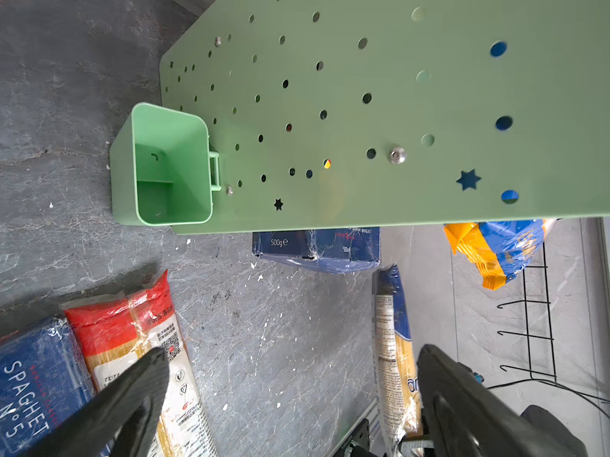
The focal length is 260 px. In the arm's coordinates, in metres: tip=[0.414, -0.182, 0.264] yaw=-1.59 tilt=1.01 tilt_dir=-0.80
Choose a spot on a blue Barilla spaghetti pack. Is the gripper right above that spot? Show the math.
Blue Barilla spaghetti pack: at (8, 394)
Going straight down, the gripper lands at: (112, 306)
Error right in the picture ~ -0.058 m
Error up in the picture ~ -0.049 m
Picture right, in the arm's axes = (cos(yaw), sin(yaw)) = (cos(-1.59), sin(-1.59)) = (-0.019, -1.000)
Picture up, in the arm's axes = (-sin(yaw), cos(yaw)) = (1.000, -0.019)
Move = error right * picture right + error up * picture up = -0.058 * (-0.019, -1.000) + (-0.049) * (1.000, -0.019) = (-0.048, 0.059) m
New position = tip + move = (0.414, -0.182) + (-0.048, 0.059) = (0.366, -0.123) m
Length of the move = sqrt((-0.048)**2 + 0.059**2) = 0.076 m
Lined up (within 0.02 m)? 0.076 >= 0.02, so no
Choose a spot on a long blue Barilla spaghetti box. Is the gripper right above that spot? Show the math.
Long blue Barilla spaghetti box: at (336, 250)
Going straight down, the gripper lands at: (112, 306)
Error right in the picture ~ 0.125 m
Error up in the picture ~ 0.046 m
Picture right, in the arm's axes = (cos(yaw), sin(yaw)) = (cos(-1.59), sin(-1.59)) = (-0.019, -1.000)
Picture up, in the arm's axes = (-sin(yaw), cos(yaw)) = (1.000, -0.019)
Move = error right * picture right + error up * picture up = 0.125 * (-0.019, -1.000) + 0.046 * (1.000, -0.019) = (0.044, -0.126) m
New position = tip + move = (0.414, -0.182) + (0.044, -0.126) = (0.458, -0.308) m
Length of the move = sqrt(0.044**2 + (-0.126)**2) = 0.133 m
Lined up (within 0.02 m)? 0.133 >= 0.02, so no
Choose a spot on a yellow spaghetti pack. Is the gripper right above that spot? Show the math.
Yellow spaghetti pack: at (499, 246)
Going straight down, the gripper lands at: (112, 306)
Error right in the picture ~ 0.148 m
Error up in the picture ~ 0.045 m
Picture right, in the arm's axes = (cos(yaw), sin(yaw)) = (cos(-1.59), sin(-1.59)) = (-0.019, -1.000)
Picture up, in the arm's axes = (-sin(yaw), cos(yaw)) = (1.000, -0.019)
Move = error right * picture right + error up * picture up = 0.148 * (-0.019, -1.000) + 0.045 * (1.000, -0.019) = (0.042, -0.149) m
New position = tip + move = (0.414, -0.182) + (0.042, -0.149) = (0.456, -0.331) m
Length of the move = sqrt(0.042**2 + (-0.149)**2) = 0.155 m
Lined up (within 0.02 m)? 0.155 >= 0.02, so no
